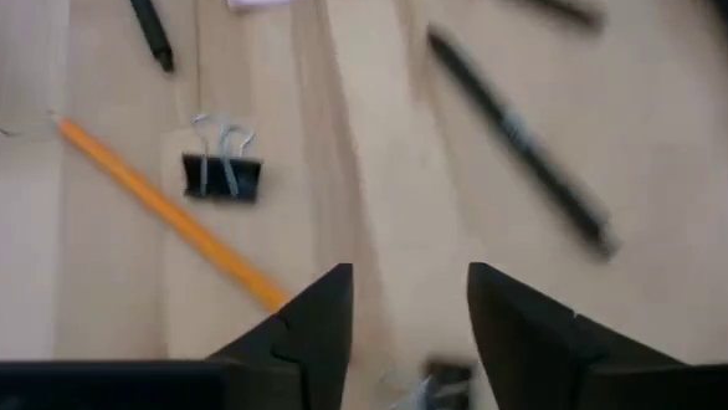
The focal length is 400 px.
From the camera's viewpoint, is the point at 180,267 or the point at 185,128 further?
the point at 185,128

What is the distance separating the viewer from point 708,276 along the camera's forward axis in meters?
0.173

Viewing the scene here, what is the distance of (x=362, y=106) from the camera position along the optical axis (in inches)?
7.89

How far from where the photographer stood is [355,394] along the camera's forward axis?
0.527 feet

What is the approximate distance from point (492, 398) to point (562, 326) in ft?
0.360

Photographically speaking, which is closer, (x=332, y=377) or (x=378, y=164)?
(x=332, y=377)

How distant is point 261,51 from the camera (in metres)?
0.210

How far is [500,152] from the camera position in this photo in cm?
19.2

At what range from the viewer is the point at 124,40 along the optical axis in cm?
21.4

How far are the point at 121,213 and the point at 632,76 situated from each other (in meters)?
0.261

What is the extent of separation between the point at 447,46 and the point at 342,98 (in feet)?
0.207

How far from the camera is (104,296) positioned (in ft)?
0.569

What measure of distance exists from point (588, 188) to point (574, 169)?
1.1cm

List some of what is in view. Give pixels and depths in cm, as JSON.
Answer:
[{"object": "clip", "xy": [425, 395], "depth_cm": 16.0}, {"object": "orange pencil", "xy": [170, 209], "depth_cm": 18.1}]

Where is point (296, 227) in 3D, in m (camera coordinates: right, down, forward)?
(-0.030, 0.010, 0.182)

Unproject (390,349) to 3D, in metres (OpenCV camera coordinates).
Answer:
(0.011, 0.060, 0.166)

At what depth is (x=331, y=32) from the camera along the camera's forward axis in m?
0.214
